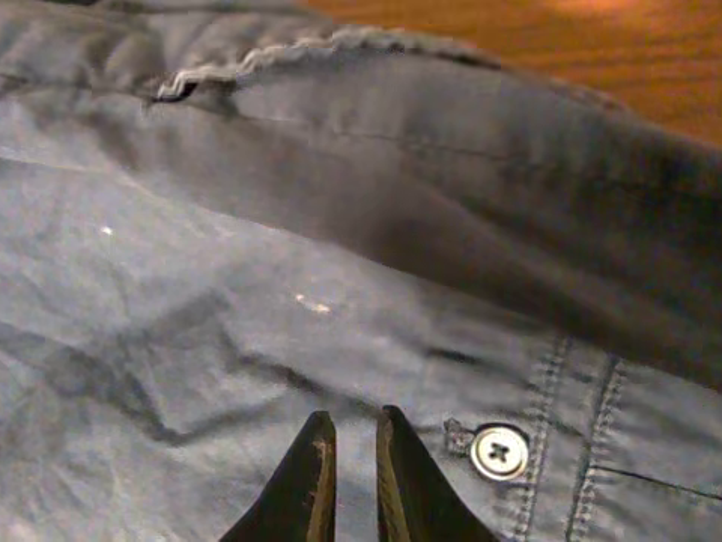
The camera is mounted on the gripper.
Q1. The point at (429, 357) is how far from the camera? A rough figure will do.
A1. roughly 6 inches

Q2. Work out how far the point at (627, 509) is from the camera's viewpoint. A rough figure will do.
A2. roughly 5 inches

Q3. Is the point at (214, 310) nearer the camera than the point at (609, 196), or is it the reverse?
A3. the point at (609, 196)

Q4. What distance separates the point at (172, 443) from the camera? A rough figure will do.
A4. roughly 6 inches

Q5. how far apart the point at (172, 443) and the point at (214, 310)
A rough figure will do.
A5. roughly 2 inches

